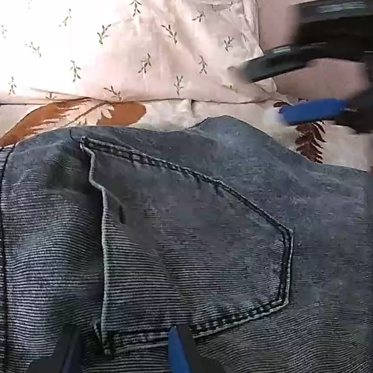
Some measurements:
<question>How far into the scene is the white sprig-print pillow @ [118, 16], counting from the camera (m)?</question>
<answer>approx. 0.305 m</answer>
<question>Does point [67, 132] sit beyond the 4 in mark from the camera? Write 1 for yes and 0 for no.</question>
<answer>1</answer>
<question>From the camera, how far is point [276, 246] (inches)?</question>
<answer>approx. 6.8 in</answer>
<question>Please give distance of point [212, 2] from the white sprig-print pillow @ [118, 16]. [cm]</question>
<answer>approx. 14.0 cm</answer>
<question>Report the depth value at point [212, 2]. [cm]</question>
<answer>approx. 36.9 cm</answer>
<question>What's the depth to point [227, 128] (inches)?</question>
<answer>approx. 9.5 in</answer>
